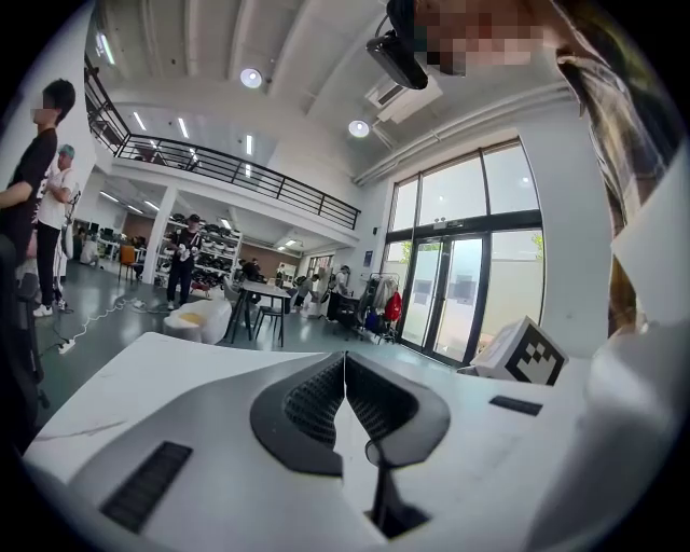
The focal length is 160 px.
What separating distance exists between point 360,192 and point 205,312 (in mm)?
5347

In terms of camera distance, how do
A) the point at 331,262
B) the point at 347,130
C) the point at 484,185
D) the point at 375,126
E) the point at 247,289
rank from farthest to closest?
the point at 331,262 > the point at 347,130 > the point at 375,126 > the point at 484,185 > the point at 247,289

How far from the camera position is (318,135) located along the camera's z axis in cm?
415.3

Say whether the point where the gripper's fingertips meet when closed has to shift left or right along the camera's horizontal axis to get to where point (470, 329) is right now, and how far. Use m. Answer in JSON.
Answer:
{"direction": "right", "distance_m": 2.051}

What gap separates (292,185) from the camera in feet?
12.887

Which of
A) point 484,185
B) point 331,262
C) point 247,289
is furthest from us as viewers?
point 331,262

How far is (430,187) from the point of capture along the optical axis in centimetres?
337.5

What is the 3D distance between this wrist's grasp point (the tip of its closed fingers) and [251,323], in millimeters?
2856

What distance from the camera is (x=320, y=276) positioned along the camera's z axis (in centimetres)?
515.8

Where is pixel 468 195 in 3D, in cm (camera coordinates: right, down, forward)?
(245.8, -153.1, 254.3)

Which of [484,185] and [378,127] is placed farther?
[378,127]

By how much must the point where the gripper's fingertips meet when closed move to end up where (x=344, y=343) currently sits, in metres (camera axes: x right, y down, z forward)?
(0.018, 1.235, 2.740)

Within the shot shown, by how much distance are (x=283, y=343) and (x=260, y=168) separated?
13.696 feet

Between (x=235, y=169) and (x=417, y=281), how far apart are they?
530.8 cm

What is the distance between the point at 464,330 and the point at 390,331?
1.443m

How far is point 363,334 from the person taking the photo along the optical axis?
3.564 m

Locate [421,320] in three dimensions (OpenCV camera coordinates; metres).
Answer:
(1.546, 0.939, 2.977)

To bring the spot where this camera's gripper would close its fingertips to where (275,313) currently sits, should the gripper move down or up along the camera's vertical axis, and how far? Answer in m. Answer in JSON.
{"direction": "down", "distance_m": 0.517}

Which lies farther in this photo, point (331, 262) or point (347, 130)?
point (331, 262)

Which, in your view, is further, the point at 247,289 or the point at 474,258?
the point at 474,258

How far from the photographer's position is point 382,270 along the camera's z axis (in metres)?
4.216

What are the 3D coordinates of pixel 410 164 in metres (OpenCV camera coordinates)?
(1.735, -2.826, 3.565)

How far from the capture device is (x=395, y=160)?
12.355ft

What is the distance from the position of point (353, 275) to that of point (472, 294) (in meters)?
3.101

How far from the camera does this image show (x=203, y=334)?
131.1 cm

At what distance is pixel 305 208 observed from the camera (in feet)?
14.266

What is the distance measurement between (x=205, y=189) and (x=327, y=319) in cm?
457.9
